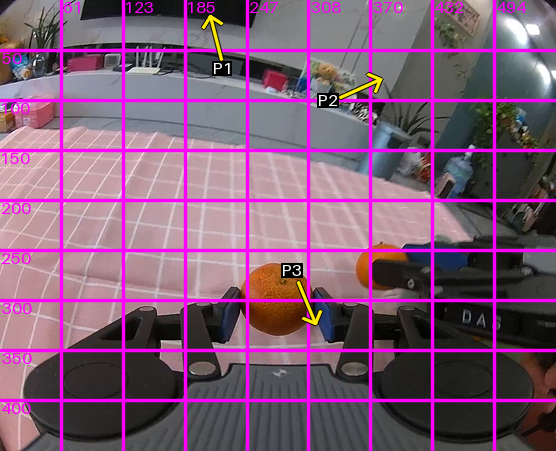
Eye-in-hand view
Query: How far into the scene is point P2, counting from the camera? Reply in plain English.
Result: Around 1641 millimeters.
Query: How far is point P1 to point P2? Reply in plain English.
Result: My estimate is 1303 millimeters.
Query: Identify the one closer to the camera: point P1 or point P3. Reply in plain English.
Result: Point P3 is nearer.
